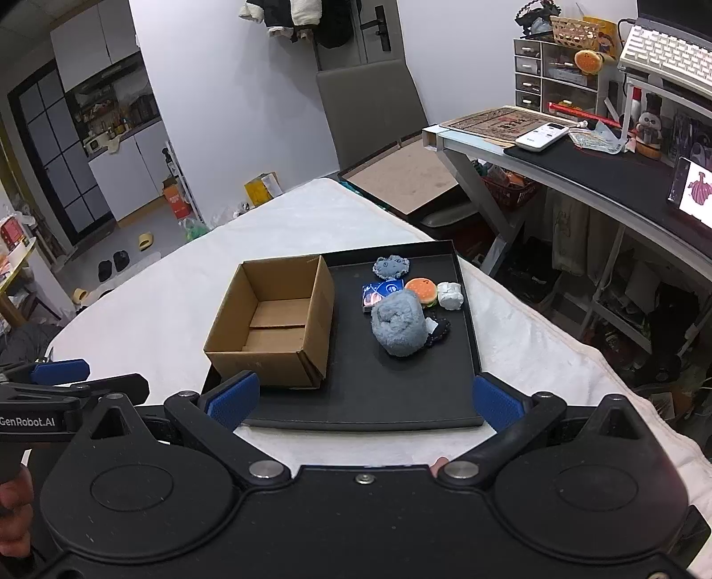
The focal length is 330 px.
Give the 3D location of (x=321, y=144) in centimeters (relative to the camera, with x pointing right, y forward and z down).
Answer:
(-26.1, 185.4, -89.8)

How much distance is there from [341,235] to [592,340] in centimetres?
79.0

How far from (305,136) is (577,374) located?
1847 mm

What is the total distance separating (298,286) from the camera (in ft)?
1.902

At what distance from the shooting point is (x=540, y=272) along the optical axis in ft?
2.699

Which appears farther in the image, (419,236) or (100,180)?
(100,180)

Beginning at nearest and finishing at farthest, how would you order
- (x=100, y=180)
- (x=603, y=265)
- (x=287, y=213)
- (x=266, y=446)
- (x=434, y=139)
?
1. (x=266, y=446)
2. (x=434, y=139)
3. (x=603, y=265)
4. (x=287, y=213)
5. (x=100, y=180)

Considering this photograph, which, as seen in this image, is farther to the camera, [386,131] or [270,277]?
[386,131]

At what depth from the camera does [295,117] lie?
1.678 metres

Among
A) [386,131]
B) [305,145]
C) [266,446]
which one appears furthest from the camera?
[305,145]

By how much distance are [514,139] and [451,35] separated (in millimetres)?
661

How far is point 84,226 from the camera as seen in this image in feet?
8.206

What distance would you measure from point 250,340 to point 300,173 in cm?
157.0

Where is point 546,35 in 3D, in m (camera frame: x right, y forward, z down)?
(0.402, 0.482, -0.568)

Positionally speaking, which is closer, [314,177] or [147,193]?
[314,177]

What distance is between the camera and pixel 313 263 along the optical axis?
1.788ft

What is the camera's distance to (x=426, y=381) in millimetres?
453

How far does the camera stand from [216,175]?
1.626 metres

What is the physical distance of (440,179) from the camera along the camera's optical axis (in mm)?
861

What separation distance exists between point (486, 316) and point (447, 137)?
12.34 inches

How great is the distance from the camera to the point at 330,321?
522 mm

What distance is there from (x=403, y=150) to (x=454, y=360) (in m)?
0.774

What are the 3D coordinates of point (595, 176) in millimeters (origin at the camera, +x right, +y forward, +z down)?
(323, 362, -163)
